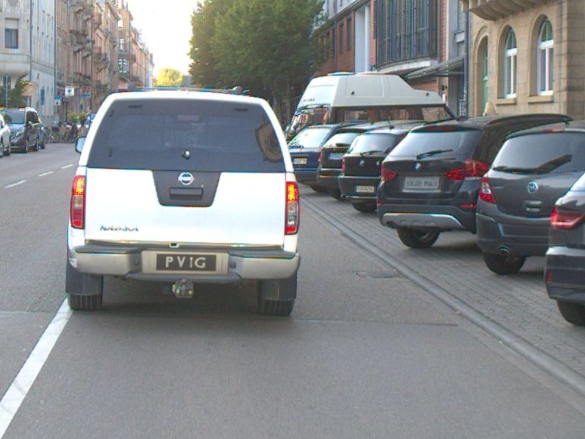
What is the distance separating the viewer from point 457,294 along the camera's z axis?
1147 cm

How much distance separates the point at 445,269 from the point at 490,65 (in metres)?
23.0

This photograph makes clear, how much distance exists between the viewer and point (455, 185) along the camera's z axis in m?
14.2

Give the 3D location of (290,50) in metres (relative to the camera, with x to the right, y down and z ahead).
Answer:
(-0.08, -9.12, 69.03)

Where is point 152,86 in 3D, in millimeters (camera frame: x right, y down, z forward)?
(-1186, -1072, 10262)

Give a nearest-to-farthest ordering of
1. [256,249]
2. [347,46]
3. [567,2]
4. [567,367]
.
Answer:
[567,367], [256,249], [567,2], [347,46]

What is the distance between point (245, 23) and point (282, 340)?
59765 mm

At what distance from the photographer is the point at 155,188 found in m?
8.74

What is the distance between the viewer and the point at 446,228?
595 inches

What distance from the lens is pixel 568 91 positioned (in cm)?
2837

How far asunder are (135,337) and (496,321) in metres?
3.02

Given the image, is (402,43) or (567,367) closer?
(567,367)

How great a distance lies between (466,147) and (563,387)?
16.8 feet

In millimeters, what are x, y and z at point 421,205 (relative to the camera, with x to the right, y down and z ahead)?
(1508, -162, 14435)

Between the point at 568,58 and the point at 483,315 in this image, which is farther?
the point at 568,58

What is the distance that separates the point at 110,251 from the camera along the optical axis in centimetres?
873

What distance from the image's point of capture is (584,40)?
1112 inches

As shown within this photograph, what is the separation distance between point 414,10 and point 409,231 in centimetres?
3136

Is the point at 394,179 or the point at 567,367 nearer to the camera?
the point at 567,367

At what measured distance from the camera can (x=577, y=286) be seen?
9166 millimetres

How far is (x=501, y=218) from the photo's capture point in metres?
12.3

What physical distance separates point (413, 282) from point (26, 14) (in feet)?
214

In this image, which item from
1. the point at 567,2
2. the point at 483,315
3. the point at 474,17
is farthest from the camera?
the point at 474,17
